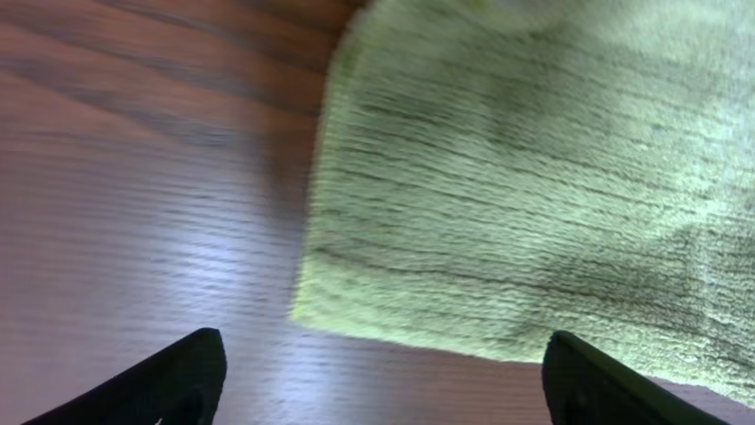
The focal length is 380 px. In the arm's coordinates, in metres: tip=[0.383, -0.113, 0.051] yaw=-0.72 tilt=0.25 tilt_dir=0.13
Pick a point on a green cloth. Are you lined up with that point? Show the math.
Green cloth: pixel (533, 206)
Where the gripper would land: (353, 263)
Offset right in the picture ≈ 0.074 m
Offset up in the picture ≈ 0.019 m
Picture right, in the arm's axes = (cos(yaw), sin(yaw)) = (cos(-0.72), sin(-0.72)) = (0.752, -0.659)
Picture up, in the arm's axes = (-sin(yaw), cos(yaw)) = (0.659, 0.752)
Move = offset right · picture right + offset up · picture up = 0.074 · (0.752, -0.659) + 0.019 · (0.659, 0.752) = (0.068, -0.034) m
New position = tip + move = (0.383, -0.113) + (0.068, -0.034) = (0.451, -0.147) m
Distance to move = √(0.068² + (-0.034)²) = 0.076 m
Lined up (within 0.02 m)? 0.076 ≥ 0.02, so no
